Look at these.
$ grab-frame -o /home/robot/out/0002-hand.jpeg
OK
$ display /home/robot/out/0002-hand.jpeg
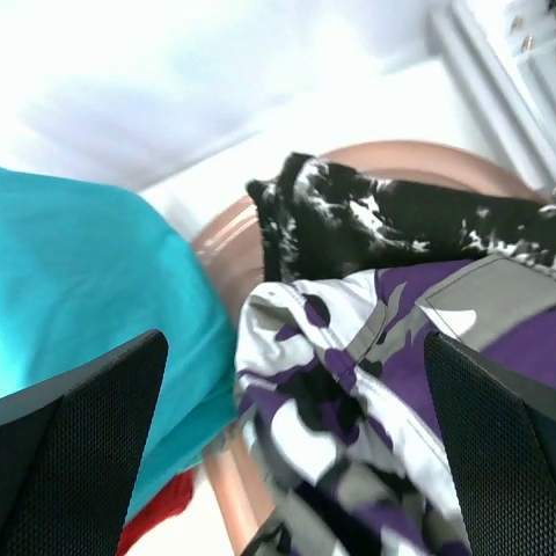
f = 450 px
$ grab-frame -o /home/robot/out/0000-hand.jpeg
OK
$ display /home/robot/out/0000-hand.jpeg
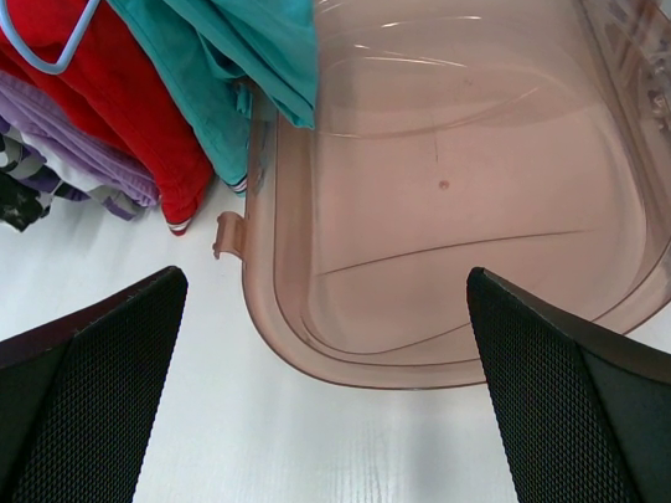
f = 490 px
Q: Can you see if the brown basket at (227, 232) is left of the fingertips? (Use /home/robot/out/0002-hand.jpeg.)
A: yep
